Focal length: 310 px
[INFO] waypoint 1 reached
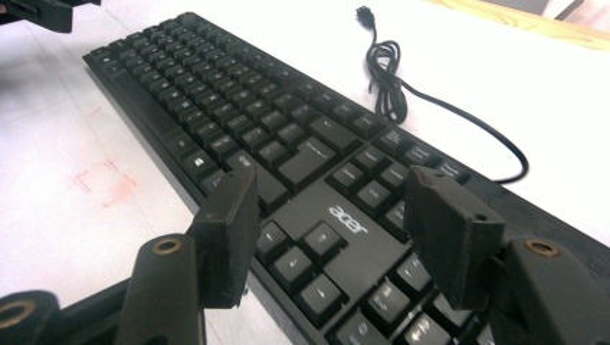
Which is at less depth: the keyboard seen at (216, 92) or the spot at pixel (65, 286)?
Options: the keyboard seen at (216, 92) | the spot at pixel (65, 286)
the spot at pixel (65, 286)
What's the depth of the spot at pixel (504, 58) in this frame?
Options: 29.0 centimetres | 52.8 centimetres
29.0 centimetres
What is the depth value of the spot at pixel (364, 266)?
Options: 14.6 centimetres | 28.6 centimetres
14.6 centimetres
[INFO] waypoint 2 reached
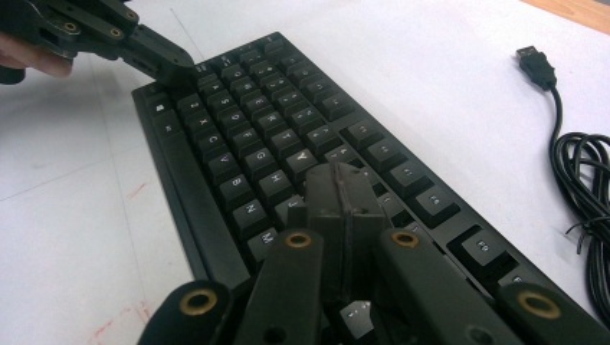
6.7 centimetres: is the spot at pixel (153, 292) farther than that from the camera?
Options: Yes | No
Yes
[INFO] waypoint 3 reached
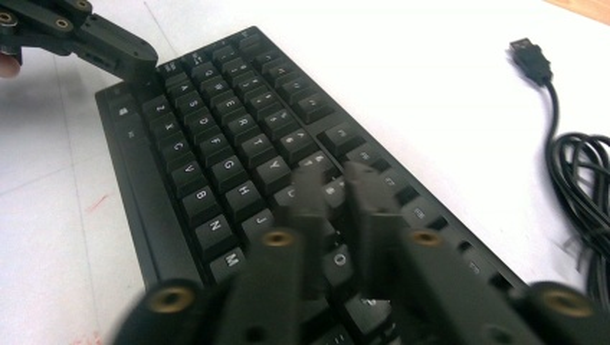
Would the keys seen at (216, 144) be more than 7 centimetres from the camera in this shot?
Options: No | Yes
Yes
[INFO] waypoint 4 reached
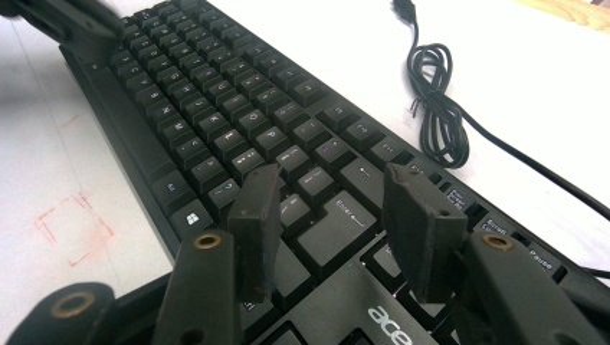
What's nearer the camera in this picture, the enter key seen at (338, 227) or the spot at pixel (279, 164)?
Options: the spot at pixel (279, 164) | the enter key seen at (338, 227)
the enter key seen at (338, 227)
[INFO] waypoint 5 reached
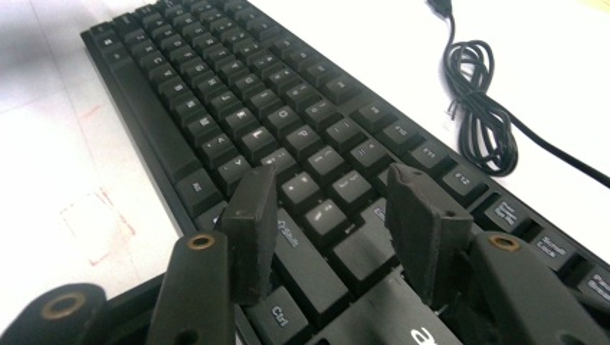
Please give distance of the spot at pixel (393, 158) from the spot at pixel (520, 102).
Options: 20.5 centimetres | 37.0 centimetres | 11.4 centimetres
11.4 centimetres
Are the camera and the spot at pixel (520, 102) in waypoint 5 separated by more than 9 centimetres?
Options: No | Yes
Yes
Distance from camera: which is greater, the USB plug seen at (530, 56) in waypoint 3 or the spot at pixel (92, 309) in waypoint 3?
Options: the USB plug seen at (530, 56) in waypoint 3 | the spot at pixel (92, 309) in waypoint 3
the USB plug seen at (530, 56) in waypoint 3
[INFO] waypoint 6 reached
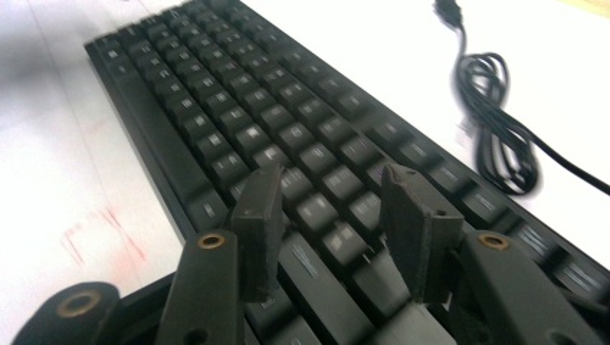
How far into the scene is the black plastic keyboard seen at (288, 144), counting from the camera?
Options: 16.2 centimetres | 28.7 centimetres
16.2 centimetres
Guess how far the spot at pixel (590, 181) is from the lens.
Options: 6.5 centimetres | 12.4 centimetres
12.4 centimetres
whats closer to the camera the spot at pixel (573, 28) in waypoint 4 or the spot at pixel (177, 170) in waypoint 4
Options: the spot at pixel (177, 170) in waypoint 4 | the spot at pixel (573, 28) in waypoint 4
the spot at pixel (177, 170) in waypoint 4
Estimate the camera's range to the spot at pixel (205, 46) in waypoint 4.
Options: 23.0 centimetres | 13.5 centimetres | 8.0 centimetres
23.0 centimetres
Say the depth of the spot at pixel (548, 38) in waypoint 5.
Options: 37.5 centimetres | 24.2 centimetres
24.2 centimetres
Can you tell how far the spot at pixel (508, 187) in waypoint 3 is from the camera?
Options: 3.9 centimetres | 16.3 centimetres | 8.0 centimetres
16.3 centimetres
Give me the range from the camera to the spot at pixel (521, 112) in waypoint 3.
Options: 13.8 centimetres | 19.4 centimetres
19.4 centimetres
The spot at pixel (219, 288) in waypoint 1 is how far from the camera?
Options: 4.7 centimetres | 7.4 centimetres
7.4 centimetres
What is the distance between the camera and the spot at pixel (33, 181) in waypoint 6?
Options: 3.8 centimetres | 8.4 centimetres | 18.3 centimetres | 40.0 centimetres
18.3 centimetres
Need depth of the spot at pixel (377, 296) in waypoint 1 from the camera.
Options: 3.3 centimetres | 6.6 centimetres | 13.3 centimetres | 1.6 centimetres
13.3 centimetres
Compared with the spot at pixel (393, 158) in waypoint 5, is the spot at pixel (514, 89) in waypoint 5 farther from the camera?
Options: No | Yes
Yes
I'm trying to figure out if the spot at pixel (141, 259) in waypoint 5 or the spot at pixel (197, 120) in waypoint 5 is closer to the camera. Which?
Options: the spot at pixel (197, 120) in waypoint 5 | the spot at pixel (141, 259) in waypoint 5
the spot at pixel (141, 259) in waypoint 5
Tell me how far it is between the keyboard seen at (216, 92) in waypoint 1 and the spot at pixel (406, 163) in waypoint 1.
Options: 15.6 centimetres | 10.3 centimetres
15.6 centimetres
